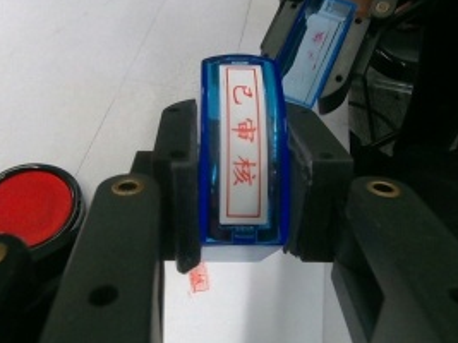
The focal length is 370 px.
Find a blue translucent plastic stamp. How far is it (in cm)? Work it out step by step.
Position in the image: (309, 52)
Endpoints: (288, 38), (335, 58)
Apparent size = √((335 - 288)² + (58 - 38)²) = 51 px
Physical size ≈ 2.3 cm
Distance = focal length × physical size / apparent size = 370 × 2.3 / 51 = 16.7 cm
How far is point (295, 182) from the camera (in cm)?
9.5
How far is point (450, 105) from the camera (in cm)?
39.6
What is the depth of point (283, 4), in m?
0.175
